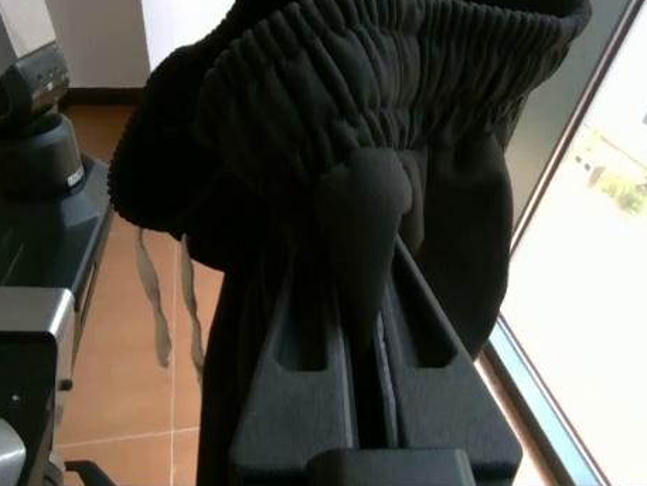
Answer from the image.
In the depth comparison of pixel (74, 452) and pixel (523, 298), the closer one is pixel (74, 452).
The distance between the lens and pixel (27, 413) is 0.35 m.
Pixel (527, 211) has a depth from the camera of 1.35 m.
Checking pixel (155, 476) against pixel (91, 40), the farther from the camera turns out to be pixel (91, 40).
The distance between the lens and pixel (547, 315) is 1.36 m.
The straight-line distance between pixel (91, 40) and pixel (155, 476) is 2.01 m.
